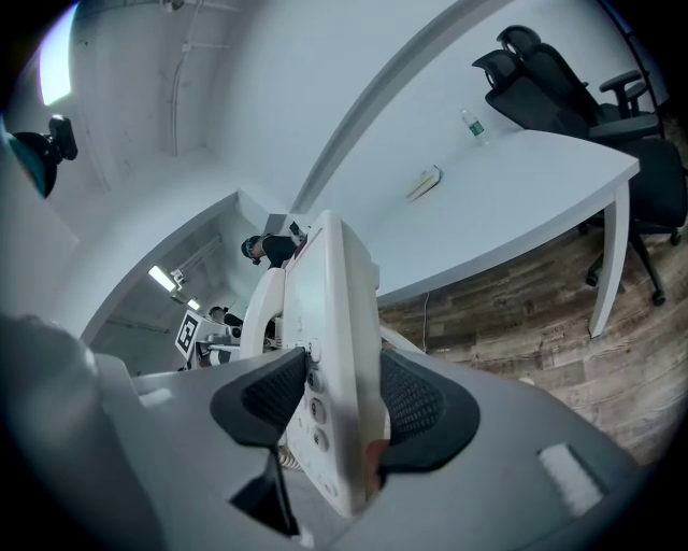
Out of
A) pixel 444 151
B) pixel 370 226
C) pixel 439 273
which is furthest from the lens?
pixel 370 226

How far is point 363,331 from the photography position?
93 mm

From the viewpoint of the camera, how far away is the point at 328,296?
0.095 metres

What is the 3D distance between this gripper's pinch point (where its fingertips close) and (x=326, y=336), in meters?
0.027

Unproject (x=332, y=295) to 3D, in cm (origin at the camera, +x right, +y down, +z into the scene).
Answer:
(-0.7, 1.3, 9.5)

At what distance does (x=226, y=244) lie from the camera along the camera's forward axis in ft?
10.640

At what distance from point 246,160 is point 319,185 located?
3.033 feet

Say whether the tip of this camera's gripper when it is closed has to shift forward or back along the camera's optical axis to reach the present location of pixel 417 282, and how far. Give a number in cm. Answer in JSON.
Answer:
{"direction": "forward", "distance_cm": 28.8}

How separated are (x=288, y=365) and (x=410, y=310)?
1443 millimetres

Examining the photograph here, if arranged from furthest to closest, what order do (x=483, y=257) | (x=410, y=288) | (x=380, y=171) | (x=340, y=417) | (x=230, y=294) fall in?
(x=230, y=294)
(x=380, y=171)
(x=410, y=288)
(x=483, y=257)
(x=340, y=417)

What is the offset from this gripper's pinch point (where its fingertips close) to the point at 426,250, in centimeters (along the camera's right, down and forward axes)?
(25.4, -12.0, 35.1)

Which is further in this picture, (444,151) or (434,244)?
(444,151)

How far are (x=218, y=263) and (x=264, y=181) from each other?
414.0 cm

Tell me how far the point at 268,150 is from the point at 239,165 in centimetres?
54.7

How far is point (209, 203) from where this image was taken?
1.323 meters

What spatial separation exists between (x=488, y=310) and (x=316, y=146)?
170.2 centimetres

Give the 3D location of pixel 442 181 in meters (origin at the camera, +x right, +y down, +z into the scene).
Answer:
(0.506, -0.471, 0.702)

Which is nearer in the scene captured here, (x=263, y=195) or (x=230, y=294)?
(x=263, y=195)

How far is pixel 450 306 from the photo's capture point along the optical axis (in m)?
1.042

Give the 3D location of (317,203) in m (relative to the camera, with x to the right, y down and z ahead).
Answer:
(-0.289, -0.747, 1.681)

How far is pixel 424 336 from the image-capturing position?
107.3 cm

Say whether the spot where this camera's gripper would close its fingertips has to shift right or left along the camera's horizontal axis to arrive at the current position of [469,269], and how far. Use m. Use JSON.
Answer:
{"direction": "right", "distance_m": 0.284}

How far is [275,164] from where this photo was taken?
1.374 meters

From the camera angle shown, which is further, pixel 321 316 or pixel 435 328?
pixel 435 328

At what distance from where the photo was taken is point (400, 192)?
3.989ft

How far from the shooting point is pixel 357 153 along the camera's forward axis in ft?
3.798

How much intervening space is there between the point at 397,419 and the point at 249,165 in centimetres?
218.5
